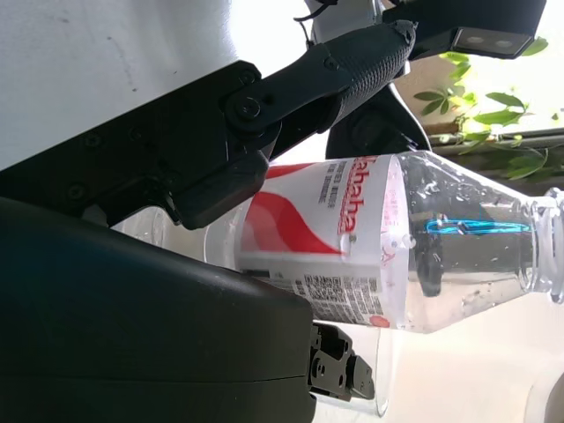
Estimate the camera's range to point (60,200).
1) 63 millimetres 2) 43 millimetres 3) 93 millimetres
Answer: 1) 63 millimetres
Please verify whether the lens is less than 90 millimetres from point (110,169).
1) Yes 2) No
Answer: 1) Yes
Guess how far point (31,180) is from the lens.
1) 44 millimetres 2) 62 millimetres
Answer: 2) 62 millimetres
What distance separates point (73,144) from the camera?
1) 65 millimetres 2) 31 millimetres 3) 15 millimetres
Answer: 1) 65 millimetres
